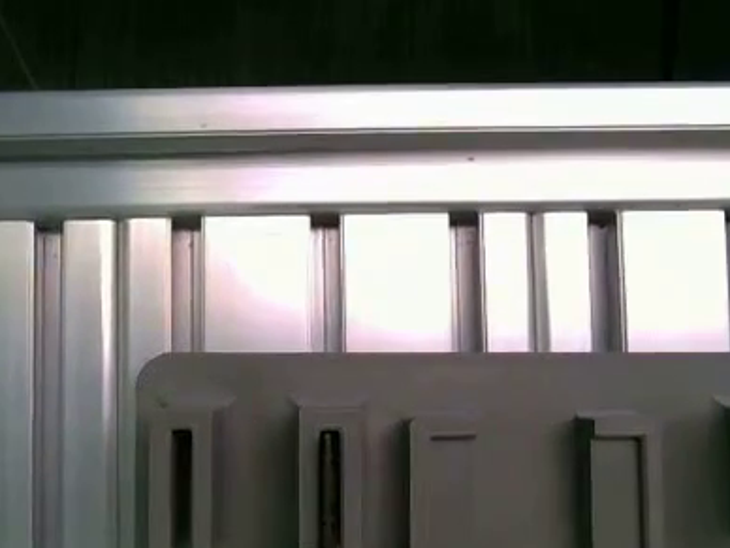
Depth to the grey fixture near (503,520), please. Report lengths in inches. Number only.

7.9

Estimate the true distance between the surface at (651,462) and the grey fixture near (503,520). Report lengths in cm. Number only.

4.1

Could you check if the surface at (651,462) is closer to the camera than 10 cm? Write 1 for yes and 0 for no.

0

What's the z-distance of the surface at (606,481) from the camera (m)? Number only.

0.196

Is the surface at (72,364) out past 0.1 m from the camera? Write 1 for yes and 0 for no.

1

